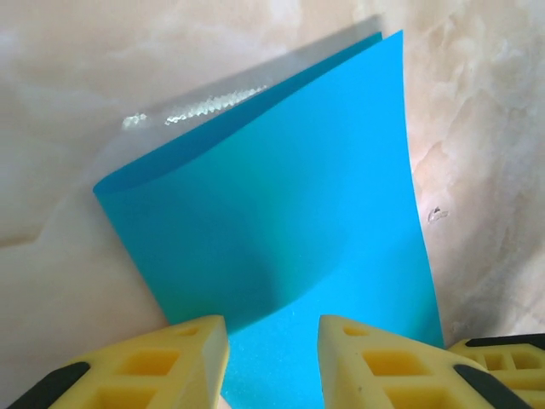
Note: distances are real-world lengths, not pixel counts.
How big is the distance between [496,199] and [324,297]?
116 mm

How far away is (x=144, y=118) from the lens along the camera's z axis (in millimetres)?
71

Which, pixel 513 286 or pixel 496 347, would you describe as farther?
pixel 513 286

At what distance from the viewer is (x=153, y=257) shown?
7.8 cm

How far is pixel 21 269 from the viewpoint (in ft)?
0.21

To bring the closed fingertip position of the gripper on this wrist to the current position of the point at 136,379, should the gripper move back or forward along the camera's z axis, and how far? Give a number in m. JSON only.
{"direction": "back", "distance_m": 0.035}

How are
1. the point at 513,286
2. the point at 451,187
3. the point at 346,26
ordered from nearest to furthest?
the point at 346,26
the point at 451,187
the point at 513,286

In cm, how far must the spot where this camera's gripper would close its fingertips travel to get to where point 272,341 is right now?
1.2

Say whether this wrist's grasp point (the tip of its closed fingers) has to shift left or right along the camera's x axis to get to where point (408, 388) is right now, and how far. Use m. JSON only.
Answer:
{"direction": "right", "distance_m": 0.024}

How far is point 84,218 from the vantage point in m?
0.07

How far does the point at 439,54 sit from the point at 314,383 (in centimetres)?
12.5

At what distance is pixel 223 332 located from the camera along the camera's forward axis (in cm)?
9.1

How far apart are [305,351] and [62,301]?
0.08 metres

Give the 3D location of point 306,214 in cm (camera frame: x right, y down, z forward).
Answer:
(1.1, 0.2, 9.9)

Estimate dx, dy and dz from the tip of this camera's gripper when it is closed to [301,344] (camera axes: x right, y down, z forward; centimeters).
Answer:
(1.1, 1.1, 1.7)

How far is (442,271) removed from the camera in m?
0.15

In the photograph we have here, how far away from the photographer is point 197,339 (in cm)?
7.4

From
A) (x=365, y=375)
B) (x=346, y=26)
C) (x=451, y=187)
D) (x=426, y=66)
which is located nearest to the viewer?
(x=365, y=375)

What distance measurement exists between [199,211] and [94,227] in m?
0.02

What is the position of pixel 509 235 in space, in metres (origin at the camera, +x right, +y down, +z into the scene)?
(0.135, 0.016, 0.184)

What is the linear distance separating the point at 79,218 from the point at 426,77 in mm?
116

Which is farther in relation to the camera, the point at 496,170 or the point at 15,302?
the point at 496,170

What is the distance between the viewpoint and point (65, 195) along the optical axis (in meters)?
0.07

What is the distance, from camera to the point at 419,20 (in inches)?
4.28

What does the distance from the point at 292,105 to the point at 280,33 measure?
0.02m

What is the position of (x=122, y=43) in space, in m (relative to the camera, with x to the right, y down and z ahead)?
(-0.028, -0.032, 0.065)

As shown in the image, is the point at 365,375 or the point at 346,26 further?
the point at 346,26
